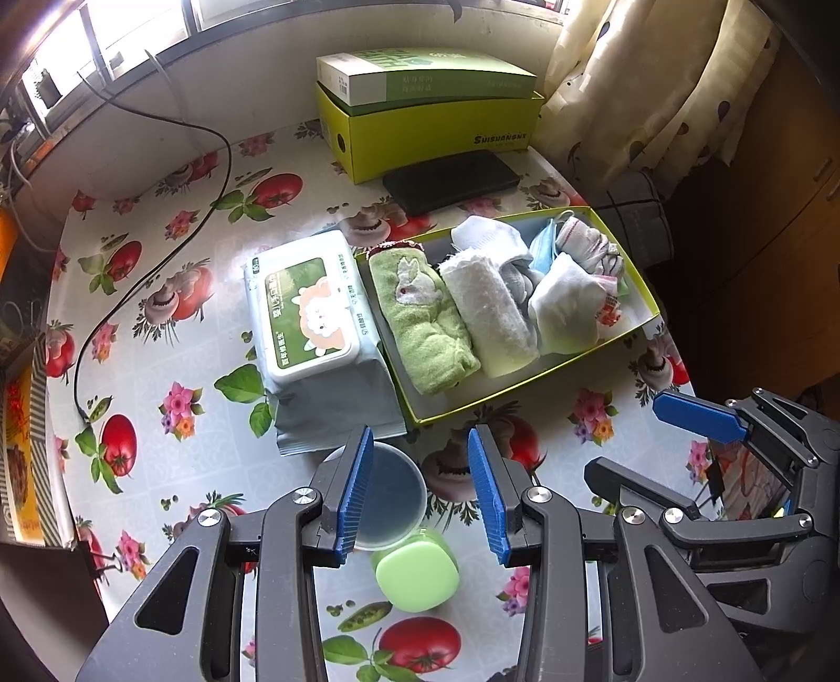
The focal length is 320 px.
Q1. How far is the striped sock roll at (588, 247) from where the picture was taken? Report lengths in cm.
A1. 27.8 centimetres

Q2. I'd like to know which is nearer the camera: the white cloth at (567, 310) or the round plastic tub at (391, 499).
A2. the round plastic tub

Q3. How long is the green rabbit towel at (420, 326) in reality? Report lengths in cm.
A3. 11.1 centimetres

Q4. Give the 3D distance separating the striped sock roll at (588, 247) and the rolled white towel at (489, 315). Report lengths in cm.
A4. 14.6 centimetres

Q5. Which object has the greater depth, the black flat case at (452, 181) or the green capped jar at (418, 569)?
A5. the black flat case

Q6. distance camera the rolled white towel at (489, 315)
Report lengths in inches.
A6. 9.3 inches

